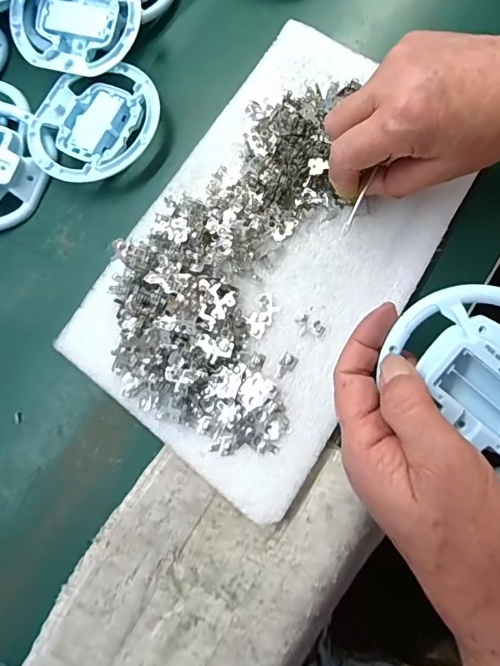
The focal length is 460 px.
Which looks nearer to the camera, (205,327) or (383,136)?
(383,136)

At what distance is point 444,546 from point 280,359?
0.13m

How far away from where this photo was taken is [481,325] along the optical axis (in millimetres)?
237

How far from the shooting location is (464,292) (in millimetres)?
242

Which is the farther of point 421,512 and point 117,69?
point 117,69

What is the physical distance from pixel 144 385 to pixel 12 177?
7.61 inches

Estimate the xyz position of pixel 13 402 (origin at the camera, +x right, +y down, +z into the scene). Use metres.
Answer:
(-0.161, 0.038, 0.348)

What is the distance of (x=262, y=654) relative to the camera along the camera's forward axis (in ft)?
0.97

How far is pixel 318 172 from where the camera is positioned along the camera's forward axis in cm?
29.4

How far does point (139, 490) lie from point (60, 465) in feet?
0.20

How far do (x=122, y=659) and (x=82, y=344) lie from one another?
177 mm

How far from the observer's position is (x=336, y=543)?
292 millimetres

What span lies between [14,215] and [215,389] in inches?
8.34

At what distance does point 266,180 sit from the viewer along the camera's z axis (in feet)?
0.99

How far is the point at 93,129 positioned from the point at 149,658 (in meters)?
0.34

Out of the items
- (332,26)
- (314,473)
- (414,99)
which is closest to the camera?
(414,99)

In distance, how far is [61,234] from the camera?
35.4 centimetres

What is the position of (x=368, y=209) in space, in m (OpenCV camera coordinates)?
(0.081, -0.088, 0.295)

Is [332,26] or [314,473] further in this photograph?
[332,26]

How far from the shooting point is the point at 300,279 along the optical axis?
0.30 metres

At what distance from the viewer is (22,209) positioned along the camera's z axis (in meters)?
0.36

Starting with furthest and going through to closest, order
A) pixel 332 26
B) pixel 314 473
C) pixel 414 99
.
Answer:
1. pixel 332 26
2. pixel 314 473
3. pixel 414 99

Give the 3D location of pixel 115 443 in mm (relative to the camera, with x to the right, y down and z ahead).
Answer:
(-86, 62, 333)
